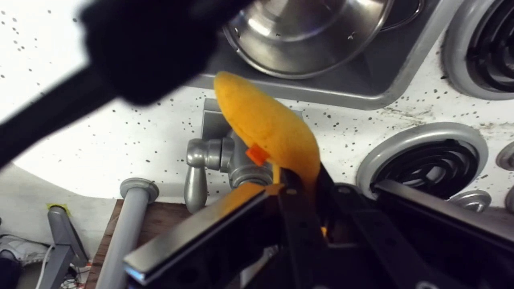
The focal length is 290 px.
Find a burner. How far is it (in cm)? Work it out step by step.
Position in the image: (431, 157)
Edge pixels: (363, 160), (485, 161)
Span in pixels = sqrt((485 - 363)^2 + (161 - 160)^2) = 122 px
True span: about 12.4 cm
Distance = focal length * true span / span in pixels = 290 * 12.4 / 122 = 29.5 cm
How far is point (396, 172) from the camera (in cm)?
31.5
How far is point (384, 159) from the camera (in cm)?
30.2
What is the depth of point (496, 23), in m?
0.208
